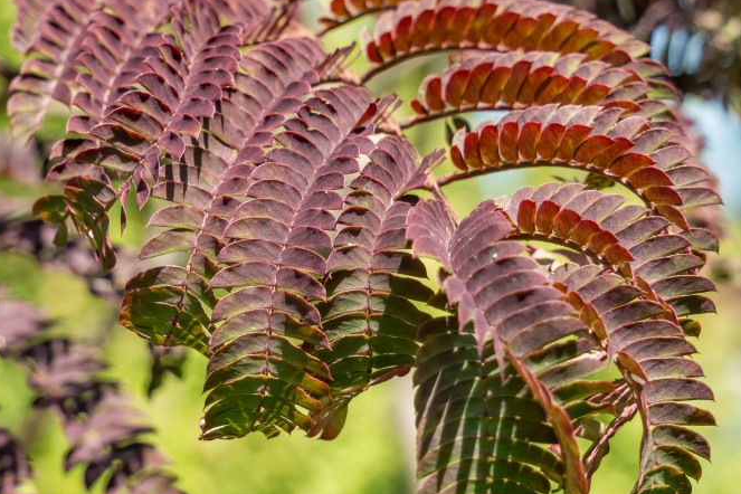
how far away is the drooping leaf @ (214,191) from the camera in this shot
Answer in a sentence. From the viewpoint of this photo, the drooping leaf @ (214,191) is 28.1 centimeters away.
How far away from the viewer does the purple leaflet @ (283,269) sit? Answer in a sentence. The range from the camera to the purple leaflet @ (283,269) is 26.5 centimeters.
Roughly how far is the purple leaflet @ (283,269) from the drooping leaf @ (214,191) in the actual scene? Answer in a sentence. In the real scene, the purple leaflet @ (283,269) and the drooping leaf @ (214,191) are separated by 3.3 centimeters, point to point.
